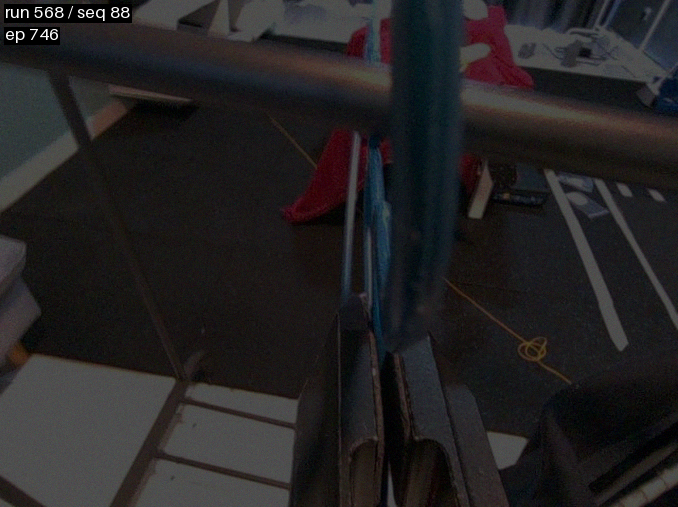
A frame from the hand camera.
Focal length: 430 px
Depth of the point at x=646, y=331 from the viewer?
115.6 cm

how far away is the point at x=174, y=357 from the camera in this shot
78.8 cm

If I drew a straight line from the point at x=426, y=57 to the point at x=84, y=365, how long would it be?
115.0 cm

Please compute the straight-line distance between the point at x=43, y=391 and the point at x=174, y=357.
40.1 cm

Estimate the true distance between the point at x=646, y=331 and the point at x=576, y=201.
54.7 cm

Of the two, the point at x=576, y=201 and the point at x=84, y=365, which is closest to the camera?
The point at x=84, y=365

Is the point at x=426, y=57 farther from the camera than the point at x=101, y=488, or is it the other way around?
The point at x=101, y=488

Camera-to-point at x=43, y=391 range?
94.2 cm

